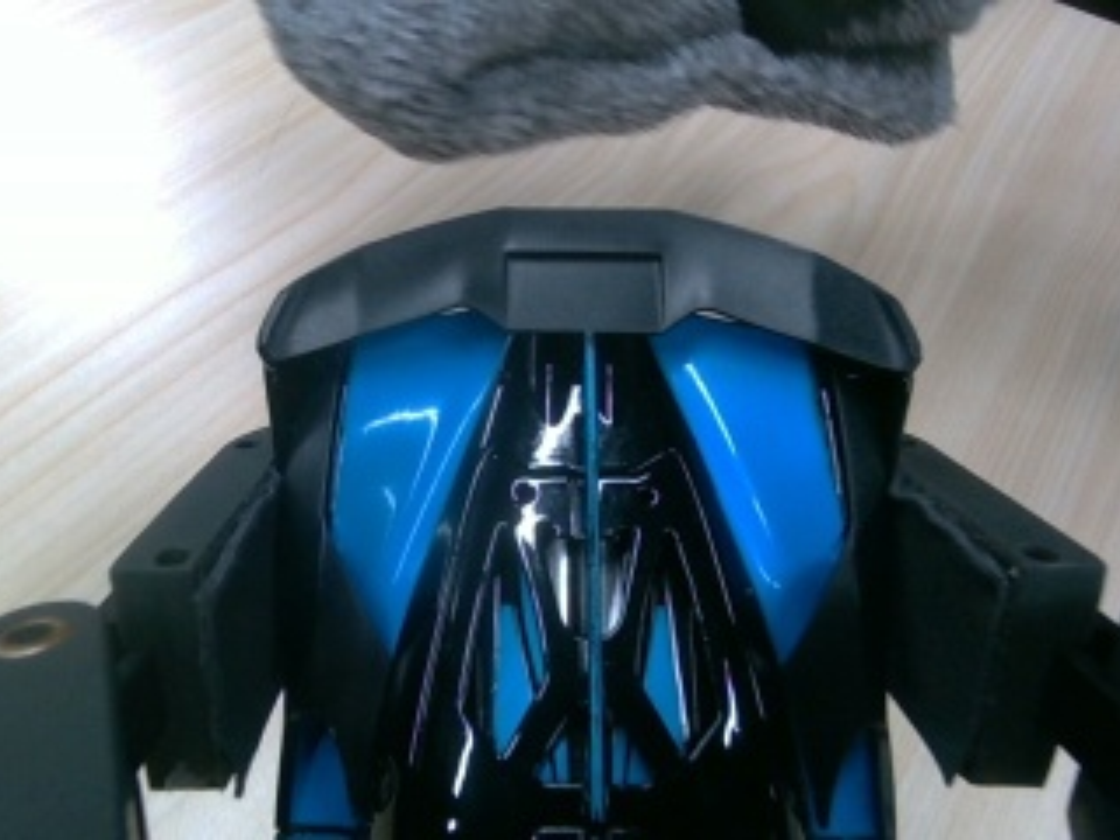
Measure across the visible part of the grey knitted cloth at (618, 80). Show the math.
Actual size ≈ 13.9 cm
Edges: (299, 80), (950, 80)
Size in pixels = 950 - 299 = 651 px
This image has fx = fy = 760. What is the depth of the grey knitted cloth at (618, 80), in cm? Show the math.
Distance from the camera = focal length × actual size / size in pixels = 760 × 13.9 / 651 = 16.2 cm
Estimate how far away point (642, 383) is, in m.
0.075
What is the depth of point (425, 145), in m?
0.157
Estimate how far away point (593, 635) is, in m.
0.074
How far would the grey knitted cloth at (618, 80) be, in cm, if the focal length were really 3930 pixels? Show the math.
Distance from the camera = focal length × actual size / size in pixels = 3930 × 13.9 / 651 = 83.9 cm
